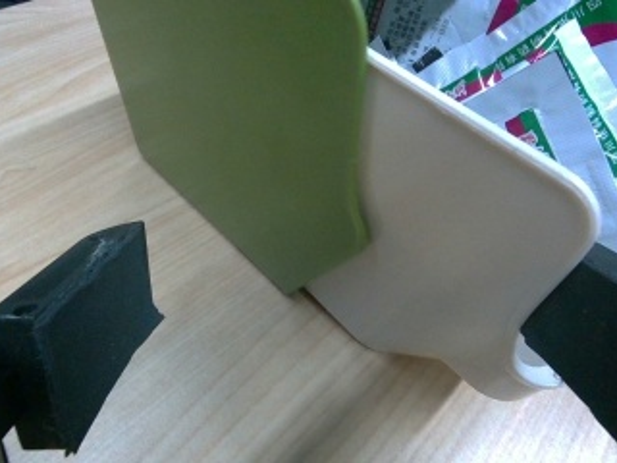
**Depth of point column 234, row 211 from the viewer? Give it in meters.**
~0.170 m

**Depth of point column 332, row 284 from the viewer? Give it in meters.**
~0.155 m

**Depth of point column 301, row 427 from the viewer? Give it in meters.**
~0.149 m

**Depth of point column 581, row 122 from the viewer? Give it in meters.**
~0.154 m

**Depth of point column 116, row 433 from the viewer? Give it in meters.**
~0.142 m

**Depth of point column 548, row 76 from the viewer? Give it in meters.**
~0.157 m

